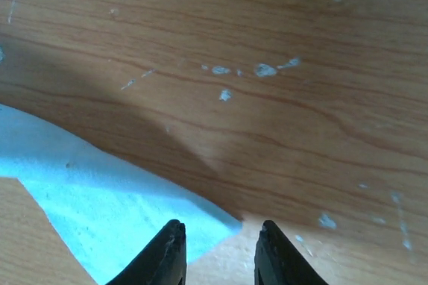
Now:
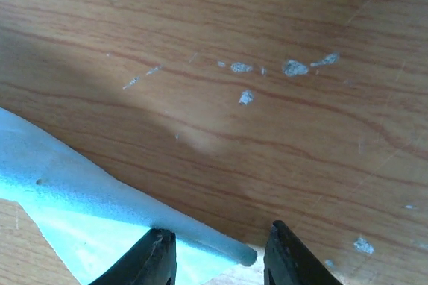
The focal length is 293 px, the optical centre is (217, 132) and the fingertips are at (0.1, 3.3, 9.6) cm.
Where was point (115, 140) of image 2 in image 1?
[113, 134]
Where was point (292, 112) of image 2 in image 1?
[263, 106]
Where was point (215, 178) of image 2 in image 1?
[199, 165]
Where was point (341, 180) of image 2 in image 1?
[306, 164]
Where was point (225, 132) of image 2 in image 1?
[208, 125]
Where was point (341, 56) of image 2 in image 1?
[301, 60]
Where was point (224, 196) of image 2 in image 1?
[208, 180]
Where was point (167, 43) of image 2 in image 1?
[159, 50]
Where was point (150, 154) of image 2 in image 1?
[144, 145]
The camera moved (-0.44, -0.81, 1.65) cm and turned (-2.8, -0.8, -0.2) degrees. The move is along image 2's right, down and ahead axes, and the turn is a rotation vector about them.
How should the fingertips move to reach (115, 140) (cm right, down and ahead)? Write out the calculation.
Match in image 1: (113, 134)
Lens distortion: small
Without the rotation = (113, 134) rotated by (2.8, 0.8, 0.2) degrees = (118, 119)
Shift in y = 119 − 140 = -21 px
Pixels from centre = 119 − 132 = -13 px
Depth = (focal length × move down − pixels from centre × move ahead) ÷ shift = (293 × (-0.81) − (-13) × 1.65) ÷ (-21) = (-237.33 − (-21.45)) ÷ (-21) = -215.88 ÷ (-21) = 10.3 cm
Right of the camera = (x − centre x) × depth ÷ focal length = (115 − 217) × 10.3 ÷ 293 = -3.6 cm
Down from the camera = (y − centre y) × depth ÷ focal length = (140 − 132) × 10.3 ÷ 293 = 0.3 cm
From the fingertips = (right, down, depth) − fingertips = (-3.6, 0.3, 10.3) − (0.1, 3.3, 9.6) = (-3.7, -3.0, 0.7) cm
Is that point where the fingertips would close? no
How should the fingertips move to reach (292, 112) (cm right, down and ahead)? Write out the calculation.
Match in image 1: (263, 106)
Lens distortion: small
Without the rotation = (263, 106) rotated by (2.8, 0.8, 0.2) degrees = (268, 92)
Shift in x = 268 − 292 = -24 px
Pixels from centre = 268 − 217 = 51 px
Depth = (focal length × move right − pixels from centre × move ahead) ÷ shift = (293 × (-0.44) − 51 × 1.65) ÷ (-24) = (-128.92 − 84.15) ÷ (-24) = -213.07 ÷ (-24) = 8.9 cm
Right of the camera = (x − centre x) × depth ÷ focal length = (292 − 217) × 8.9 ÷ 293 = 2.3 cm
Down from the camera = (y − centre y) × depth ÷ focal length = (112 − 132) × 8.9 ÷ 293 = -0.6 cm
From the fingertips = (right, down, depth) − fingertips = (2.3, -0.6, 8.9) − (0.1, 3.3, 9.6) = (2.2, -3.9, -0.7) cm
Is that point where the fingertips would close? no
